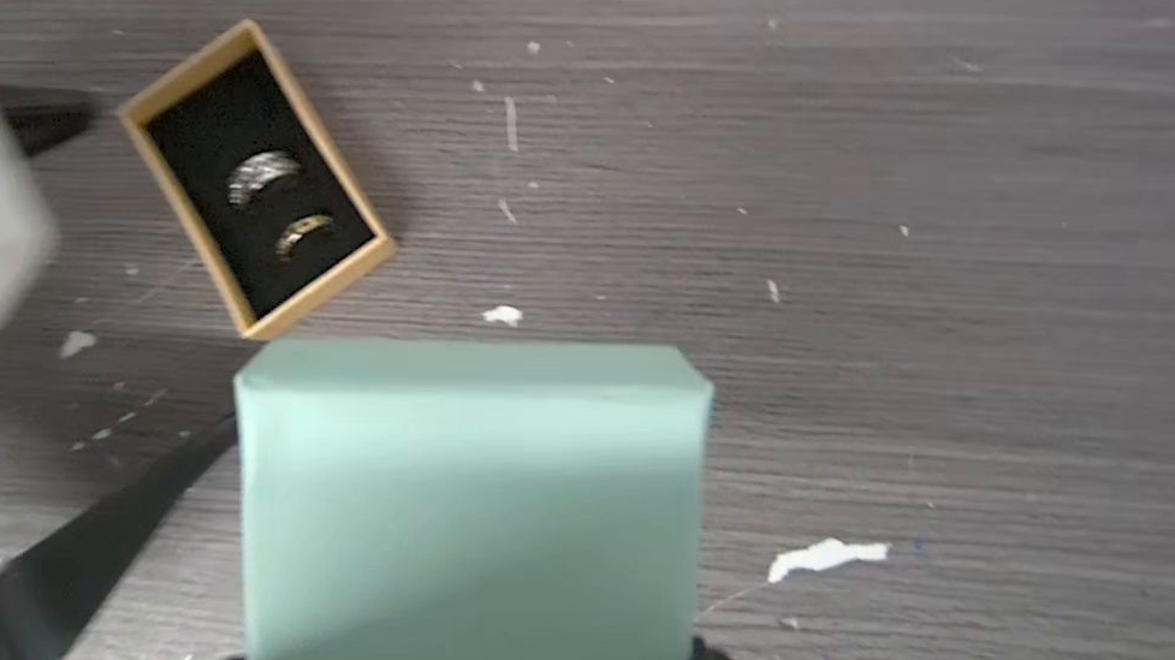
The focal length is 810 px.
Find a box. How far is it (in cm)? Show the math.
Location: (223, 111)
Edge pixels: (183, 224), (327, 137)
Apparent span = √((327 - 183)² + (224 - 137)²) = 168 px
Real span ≈ 5.0 cm
Distance from the camera = focal length · real span / apparent span = 810 · 5.0 / 168 = 24.1 cm
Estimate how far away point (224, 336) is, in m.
0.26
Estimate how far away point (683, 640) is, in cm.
8.3
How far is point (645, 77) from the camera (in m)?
0.26
